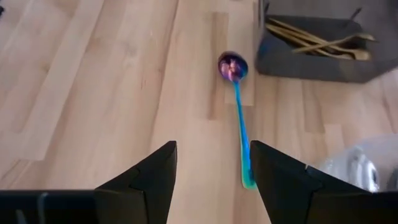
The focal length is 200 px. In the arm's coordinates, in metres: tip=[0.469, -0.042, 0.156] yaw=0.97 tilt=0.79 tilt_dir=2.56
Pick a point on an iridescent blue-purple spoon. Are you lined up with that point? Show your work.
Iridescent blue-purple spoon: pixel (239, 118)
Where the gripper would land if lowered straight down: (209, 180)
Offset right in the image ≈ 0.043 m
Offset up in the image ≈ 0.080 m
Image right, in the arm's axes = (cos(yaw), sin(yaw)) = (cos(0.97), sin(0.97)) = (0.565, 0.825)
Image up, in the arm's axes = (-sin(yaw), cos(yaw)) = (-0.825, 0.565)
Move = offset right × image right + offset up × image up = 0.043 × (0.565, 0.825) + 0.080 × (-0.825, 0.565) = (-0.042, 0.081) m
Goal = tip + move = (0.469, -0.042) + (-0.042, 0.081) = (0.427, 0.039) m
Distance to move = √((-0.042)² + 0.081²) = 0.091 m
Lined up (within 0.02 m)? 0.091 ≥ 0.02, so no
